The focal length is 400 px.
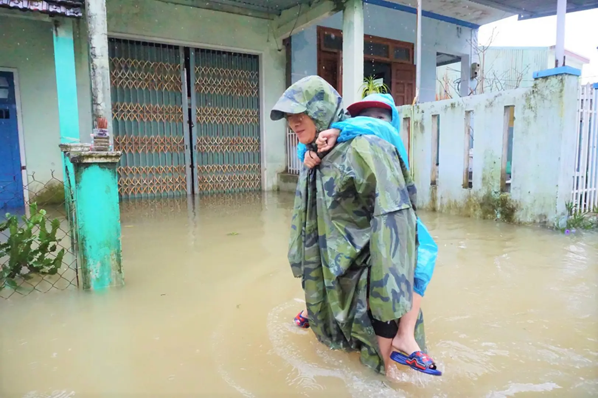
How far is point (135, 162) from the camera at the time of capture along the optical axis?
743 centimetres

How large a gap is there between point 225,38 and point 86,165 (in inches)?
235

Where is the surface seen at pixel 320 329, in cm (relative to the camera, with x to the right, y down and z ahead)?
(10, 62, 190)

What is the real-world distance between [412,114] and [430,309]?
402cm

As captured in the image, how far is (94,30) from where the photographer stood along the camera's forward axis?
2.72 meters

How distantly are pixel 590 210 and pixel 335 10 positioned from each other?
467cm

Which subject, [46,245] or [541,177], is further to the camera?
[541,177]

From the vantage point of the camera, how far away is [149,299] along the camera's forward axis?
262cm

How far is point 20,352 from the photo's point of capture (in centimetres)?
196

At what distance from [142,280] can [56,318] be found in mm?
694

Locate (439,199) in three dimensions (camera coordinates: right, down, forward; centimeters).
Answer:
(195, 1, 562)

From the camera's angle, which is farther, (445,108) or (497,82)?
(497,82)

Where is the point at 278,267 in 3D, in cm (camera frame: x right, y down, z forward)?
(-17, 56, 331)

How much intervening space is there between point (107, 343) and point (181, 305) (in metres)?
0.54

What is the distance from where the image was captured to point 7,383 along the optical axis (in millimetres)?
1718

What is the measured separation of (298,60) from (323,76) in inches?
26.2

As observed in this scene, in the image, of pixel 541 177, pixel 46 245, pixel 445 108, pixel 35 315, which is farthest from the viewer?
pixel 445 108

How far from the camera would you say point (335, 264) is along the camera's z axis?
1.67 metres

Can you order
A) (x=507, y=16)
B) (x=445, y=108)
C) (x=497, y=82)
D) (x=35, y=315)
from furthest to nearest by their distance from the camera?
(x=497, y=82)
(x=507, y=16)
(x=445, y=108)
(x=35, y=315)

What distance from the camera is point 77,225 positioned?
265 cm

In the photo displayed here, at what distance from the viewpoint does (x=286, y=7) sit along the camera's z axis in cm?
782

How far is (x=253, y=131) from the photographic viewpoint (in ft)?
28.2

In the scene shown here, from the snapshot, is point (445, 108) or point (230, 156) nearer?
point (445, 108)
